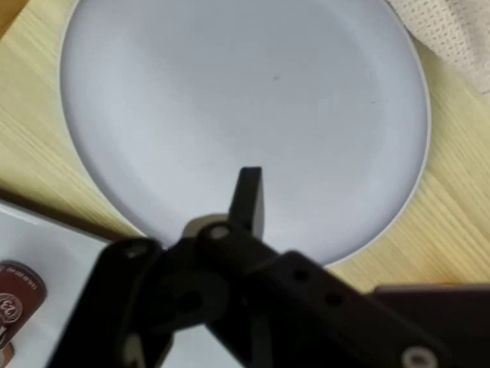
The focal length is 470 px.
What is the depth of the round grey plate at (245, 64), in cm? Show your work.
Real span ≈ 26.3 cm
Edge pixels: (59, 64), (430, 114)
Span in pixels = √((430 − 59)² + (114 − 64)²) = 374 px
Distance from the camera = focal length × real span / span in pixels = 470 × 26.3 / 374 = 33.1 cm
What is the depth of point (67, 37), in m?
0.332
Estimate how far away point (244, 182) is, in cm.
14.3
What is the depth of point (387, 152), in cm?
32.8
